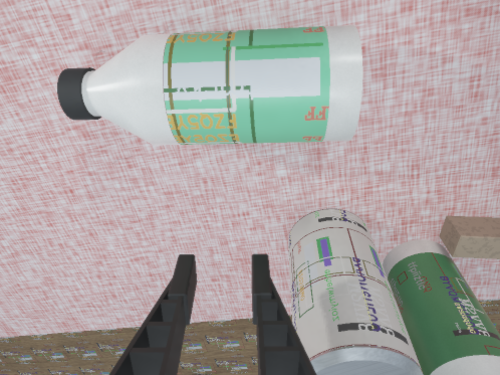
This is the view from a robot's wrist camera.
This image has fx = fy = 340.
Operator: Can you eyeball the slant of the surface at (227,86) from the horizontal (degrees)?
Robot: About 19 deg
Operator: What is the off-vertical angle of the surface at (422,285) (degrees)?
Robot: About 0 deg
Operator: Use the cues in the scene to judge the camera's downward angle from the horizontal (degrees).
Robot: About 57 deg
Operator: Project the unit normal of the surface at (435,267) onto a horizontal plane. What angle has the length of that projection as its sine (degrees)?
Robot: About 90 deg
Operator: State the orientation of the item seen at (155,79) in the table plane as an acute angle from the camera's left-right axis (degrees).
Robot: About 3 deg
